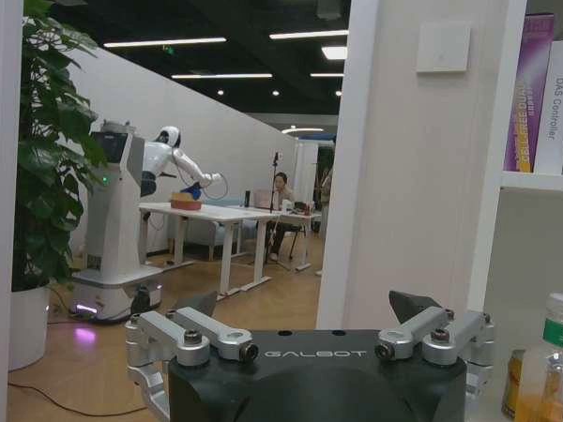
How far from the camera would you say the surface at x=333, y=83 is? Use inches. 265.0 in.
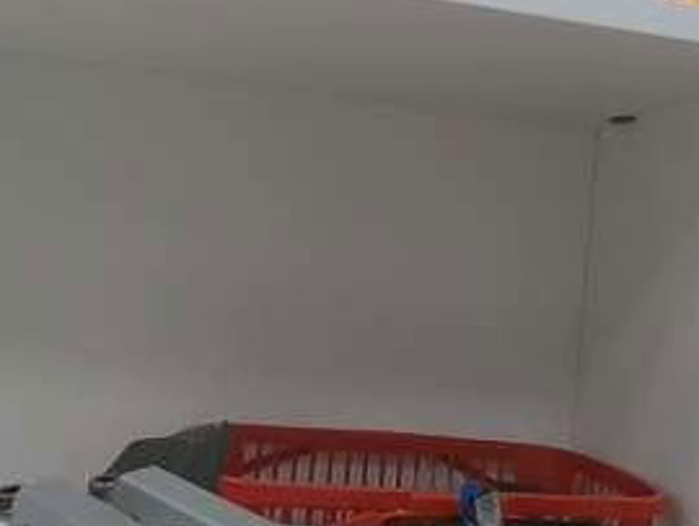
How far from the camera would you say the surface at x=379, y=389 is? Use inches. 25.0 in.
